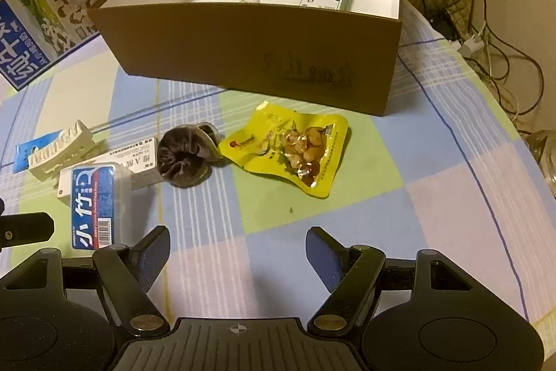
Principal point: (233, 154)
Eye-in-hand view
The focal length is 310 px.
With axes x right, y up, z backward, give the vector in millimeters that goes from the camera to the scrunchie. -49, 1, -295
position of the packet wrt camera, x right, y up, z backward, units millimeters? 50, 4, -282
